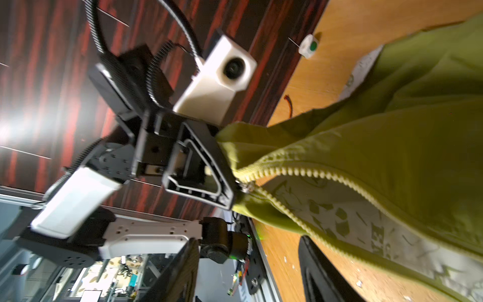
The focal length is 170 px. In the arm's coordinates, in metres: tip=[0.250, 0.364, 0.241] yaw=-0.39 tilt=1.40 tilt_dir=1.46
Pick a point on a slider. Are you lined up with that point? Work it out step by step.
Slider: pixel (246, 187)
Going straight down, the gripper lands at: (425, 281)
Gap right in the image ≈ 0.005 m (measured parallel to the ground, though from here the point appears left of the landing spot)
Gap up in the image ≈ 0.033 m
Image right, in the arm's axes = (cos(yaw), sin(yaw)) = (cos(-0.39), sin(-0.39)) = (0.925, -0.380)
Image up, in the arm's axes = (-sin(yaw), cos(yaw)) = (0.380, 0.925)
Move = gap right × image right + gap up × image up = 0.005 × (0.925, -0.380) + 0.033 × (0.380, 0.925) = (0.017, 0.029) m
New position = tip + move = (0.250, 0.364) + (0.017, 0.029) = (0.267, 0.393) m
Length of the move = √(0.017² + 0.029²) = 0.034 m
Lined up (within 0.02 m)? 0.034 ≥ 0.02, so no
